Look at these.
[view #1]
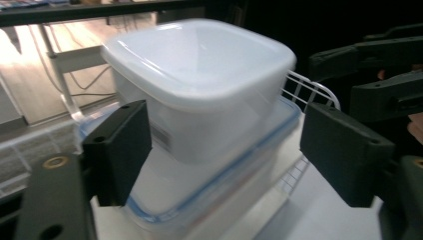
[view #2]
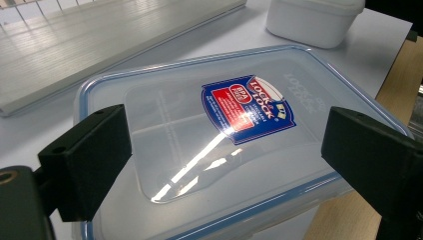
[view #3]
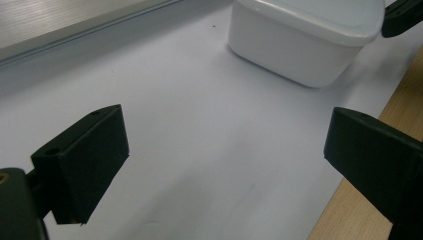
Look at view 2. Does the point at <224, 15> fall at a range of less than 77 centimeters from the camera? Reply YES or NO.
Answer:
YES.
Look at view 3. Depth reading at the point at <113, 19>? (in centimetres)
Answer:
22.7 centimeters.
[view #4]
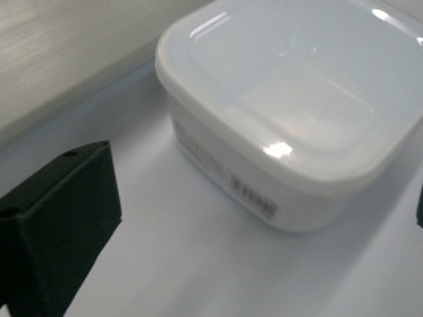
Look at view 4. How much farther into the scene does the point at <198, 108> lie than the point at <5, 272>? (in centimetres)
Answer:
6.8 centimeters.
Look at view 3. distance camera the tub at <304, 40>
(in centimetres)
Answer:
17.4 centimeters.
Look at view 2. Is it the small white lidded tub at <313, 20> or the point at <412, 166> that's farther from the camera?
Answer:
The small white lidded tub at <313, 20>.
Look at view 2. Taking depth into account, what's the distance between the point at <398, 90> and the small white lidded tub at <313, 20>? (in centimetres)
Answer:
15.0 centimeters.
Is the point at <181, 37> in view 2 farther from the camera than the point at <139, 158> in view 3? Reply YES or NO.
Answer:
YES.
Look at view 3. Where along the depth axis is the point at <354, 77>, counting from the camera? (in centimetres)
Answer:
23.2 centimeters.
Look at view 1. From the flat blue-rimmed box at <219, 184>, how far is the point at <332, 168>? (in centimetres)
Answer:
8.4 centimeters.
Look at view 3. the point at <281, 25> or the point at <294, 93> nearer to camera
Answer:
The point at <281, 25>.
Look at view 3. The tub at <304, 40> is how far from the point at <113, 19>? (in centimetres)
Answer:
19.1 centimeters.
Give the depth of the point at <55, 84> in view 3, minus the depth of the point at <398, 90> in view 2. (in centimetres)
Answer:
-11.4 centimeters.
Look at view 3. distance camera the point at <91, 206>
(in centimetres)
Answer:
7.1 centimeters.
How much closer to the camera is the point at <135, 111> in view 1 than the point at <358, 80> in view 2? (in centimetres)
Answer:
19.4 centimeters.
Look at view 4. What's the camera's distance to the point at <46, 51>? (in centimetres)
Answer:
22.4 centimeters.
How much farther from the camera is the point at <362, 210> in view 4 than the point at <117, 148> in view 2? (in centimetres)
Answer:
9.4 centimeters.
